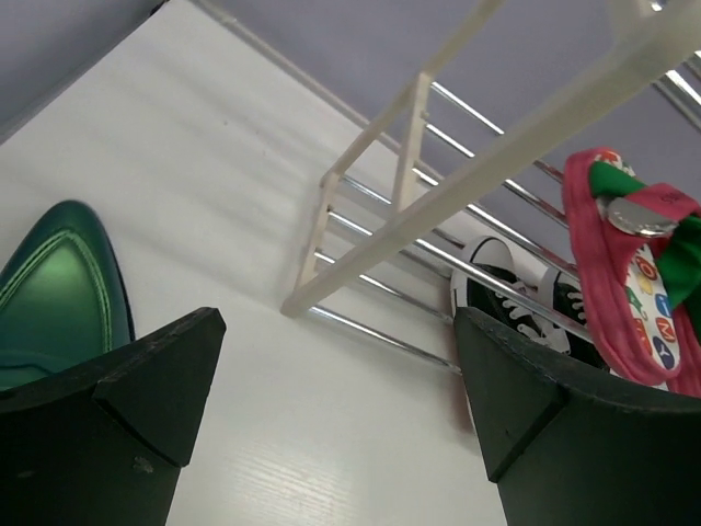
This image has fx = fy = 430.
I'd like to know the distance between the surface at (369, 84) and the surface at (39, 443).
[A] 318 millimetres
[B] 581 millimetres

[B]

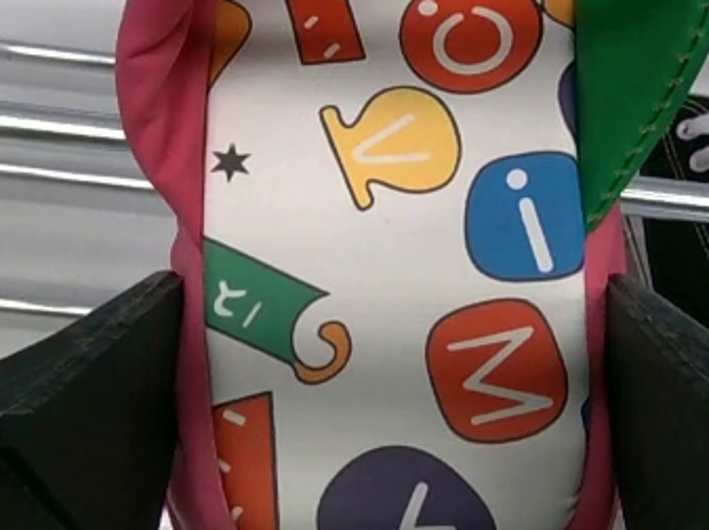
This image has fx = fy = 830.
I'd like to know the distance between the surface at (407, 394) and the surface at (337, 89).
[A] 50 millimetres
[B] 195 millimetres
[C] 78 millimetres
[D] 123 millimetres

[A]

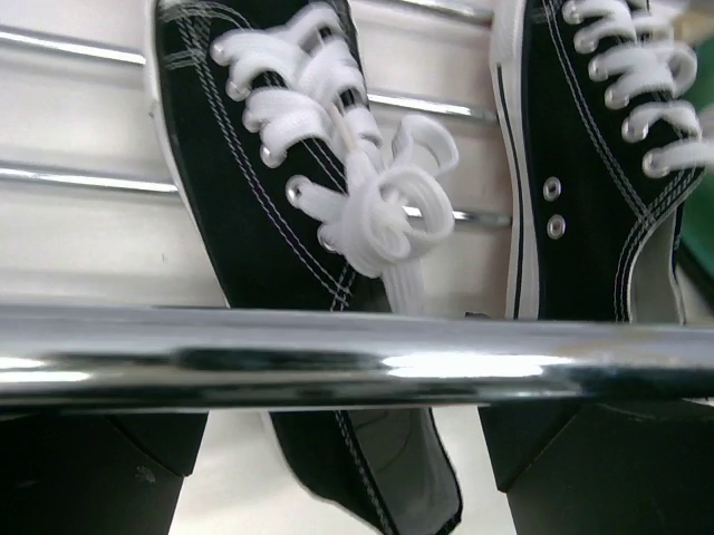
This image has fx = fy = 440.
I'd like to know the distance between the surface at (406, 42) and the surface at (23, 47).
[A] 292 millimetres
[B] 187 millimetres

[B]

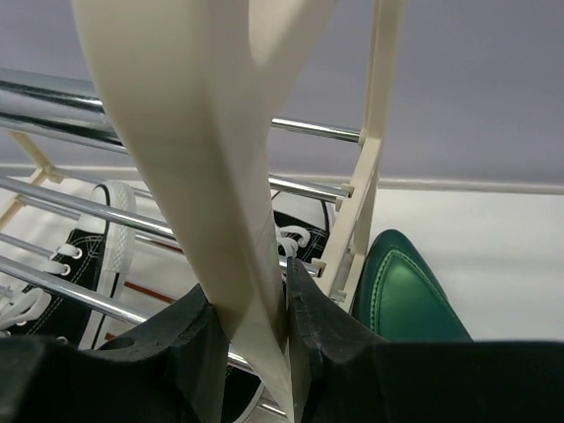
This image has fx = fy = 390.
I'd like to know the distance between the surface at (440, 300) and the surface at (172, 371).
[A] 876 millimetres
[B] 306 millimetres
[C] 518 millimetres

[B]

